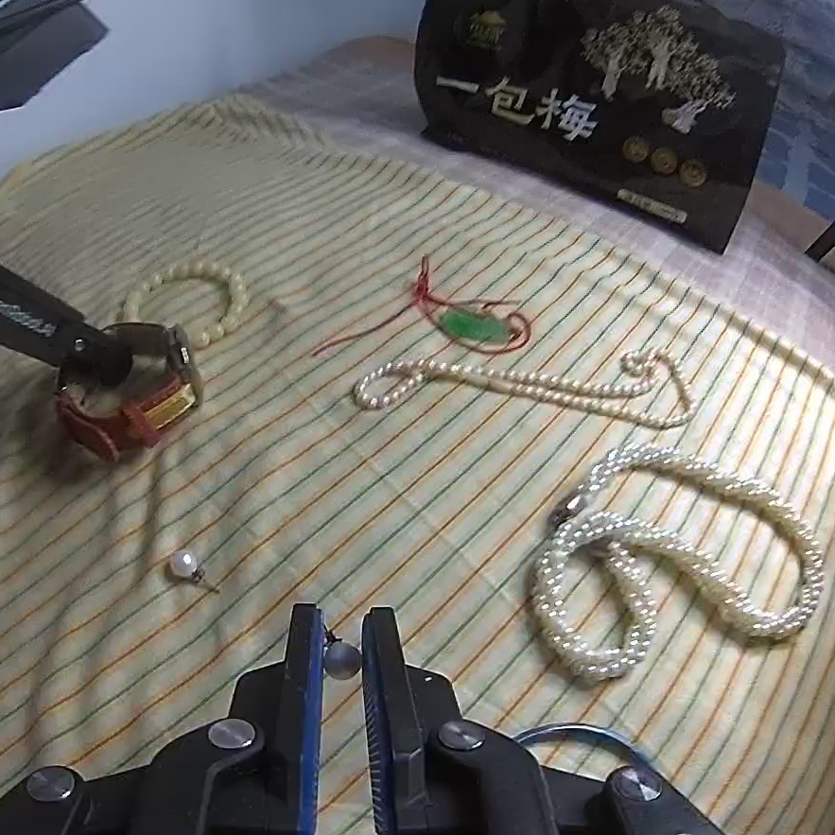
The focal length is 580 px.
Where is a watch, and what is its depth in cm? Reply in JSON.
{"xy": [125, 419], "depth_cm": 19.8}
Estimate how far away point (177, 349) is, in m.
0.212
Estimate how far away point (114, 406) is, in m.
0.206
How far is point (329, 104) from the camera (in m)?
0.416
